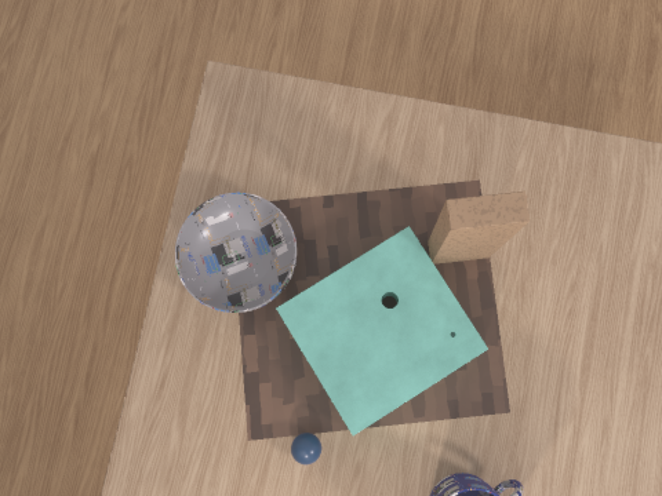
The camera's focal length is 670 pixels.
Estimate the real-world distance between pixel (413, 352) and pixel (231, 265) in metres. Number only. 0.279
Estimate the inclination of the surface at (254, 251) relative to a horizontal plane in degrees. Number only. 0
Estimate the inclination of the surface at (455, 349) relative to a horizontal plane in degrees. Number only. 0
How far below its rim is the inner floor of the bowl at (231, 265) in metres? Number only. 0.050
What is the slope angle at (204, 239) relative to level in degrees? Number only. 35
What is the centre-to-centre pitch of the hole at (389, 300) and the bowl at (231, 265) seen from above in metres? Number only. 0.211
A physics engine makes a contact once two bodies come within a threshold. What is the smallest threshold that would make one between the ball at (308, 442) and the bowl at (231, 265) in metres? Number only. 0.172
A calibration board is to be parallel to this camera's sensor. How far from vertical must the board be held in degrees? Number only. 80
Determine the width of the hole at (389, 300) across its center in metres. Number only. 0.022
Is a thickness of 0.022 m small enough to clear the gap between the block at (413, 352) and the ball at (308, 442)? Yes.
